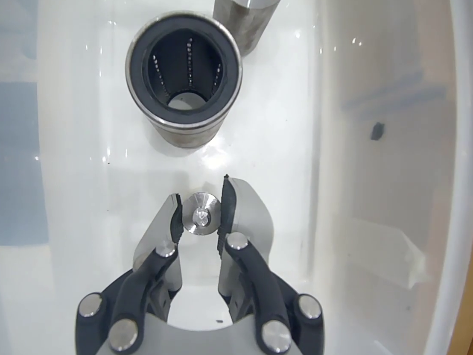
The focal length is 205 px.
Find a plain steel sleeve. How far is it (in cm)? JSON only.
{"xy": [250, 7], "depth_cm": 10.4}
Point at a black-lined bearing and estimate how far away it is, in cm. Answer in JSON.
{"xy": [183, 84], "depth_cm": 13.4}
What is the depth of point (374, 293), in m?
0.117
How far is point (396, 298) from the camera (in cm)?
10.2
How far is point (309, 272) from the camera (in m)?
0.177
